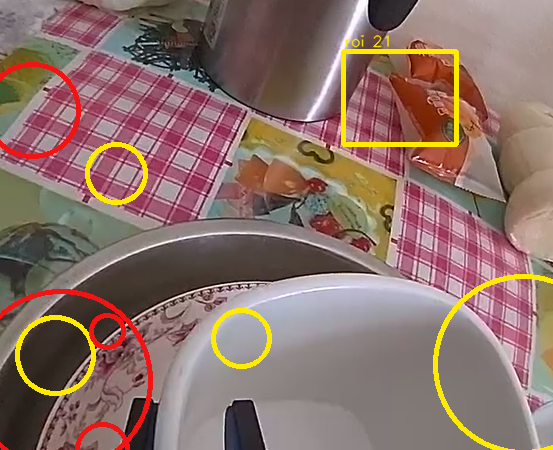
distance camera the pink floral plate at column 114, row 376 17.3cm
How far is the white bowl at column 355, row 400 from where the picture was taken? 16.2cm
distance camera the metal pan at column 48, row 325 16.6cm
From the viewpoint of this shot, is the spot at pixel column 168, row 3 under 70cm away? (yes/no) Yes
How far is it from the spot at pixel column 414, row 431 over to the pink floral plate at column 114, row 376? 10.8cm
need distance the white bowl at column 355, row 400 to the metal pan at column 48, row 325 11.1cm
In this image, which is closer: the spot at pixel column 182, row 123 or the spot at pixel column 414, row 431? The spot at pixel column 414, row 431
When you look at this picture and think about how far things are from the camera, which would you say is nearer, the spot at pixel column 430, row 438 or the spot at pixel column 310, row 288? The spot at pixel column 310, row 288
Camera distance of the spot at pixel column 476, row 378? 14.2cm
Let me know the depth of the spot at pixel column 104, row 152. 28.7cm
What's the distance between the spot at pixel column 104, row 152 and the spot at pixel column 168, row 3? 16.9cm
